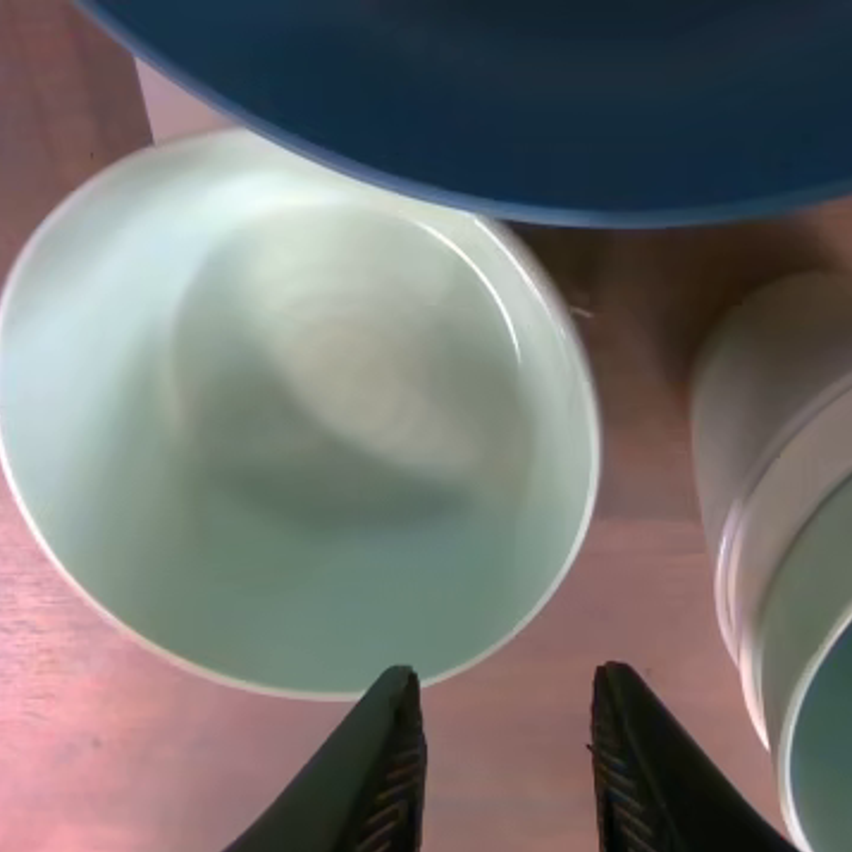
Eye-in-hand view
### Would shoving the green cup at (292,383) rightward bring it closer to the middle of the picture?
yes

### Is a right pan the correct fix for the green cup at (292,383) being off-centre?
no

